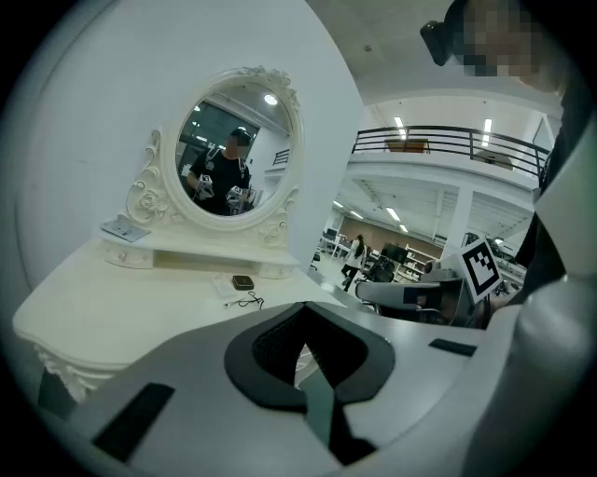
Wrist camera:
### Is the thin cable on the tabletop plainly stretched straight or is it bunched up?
The cable is loosely bunched up on the tabletop.

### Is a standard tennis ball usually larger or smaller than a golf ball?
A standard tennis ball is larger than a golf ball.

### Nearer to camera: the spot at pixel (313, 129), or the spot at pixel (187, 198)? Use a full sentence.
For the spot at pixel (313, 129) versus the spot at pixel (187, 198), closer to the camera is the spot at pixel (187, 198).

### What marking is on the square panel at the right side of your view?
It has a black-and-white blocky square pattern, like a fiducial marker.

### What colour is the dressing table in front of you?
The dressing table is a creamy white.

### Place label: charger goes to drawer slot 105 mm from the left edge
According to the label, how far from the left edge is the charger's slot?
105 mm

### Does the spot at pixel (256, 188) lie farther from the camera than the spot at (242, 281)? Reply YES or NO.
YES

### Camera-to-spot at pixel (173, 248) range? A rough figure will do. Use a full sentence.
From where the picture was taken, the spot at pixel (173, 248) is about 33 centimeters away.

